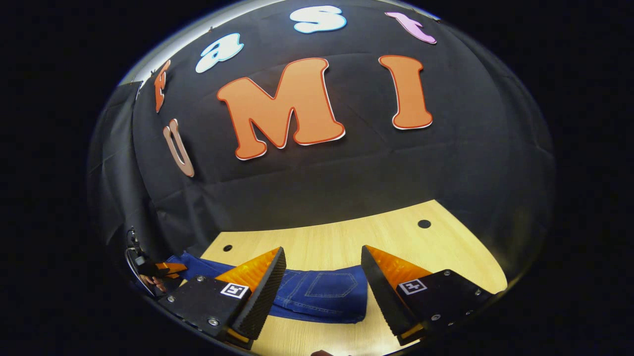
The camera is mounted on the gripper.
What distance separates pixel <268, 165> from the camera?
19.4 inches.
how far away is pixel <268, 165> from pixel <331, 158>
8.0 inches.
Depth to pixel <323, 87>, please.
14.2 inches.
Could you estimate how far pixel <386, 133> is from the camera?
16.5 inches.
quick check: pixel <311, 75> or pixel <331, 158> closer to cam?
Pixel <311, 75>.
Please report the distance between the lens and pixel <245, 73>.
13.6 inches.
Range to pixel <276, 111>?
15.7 inches.
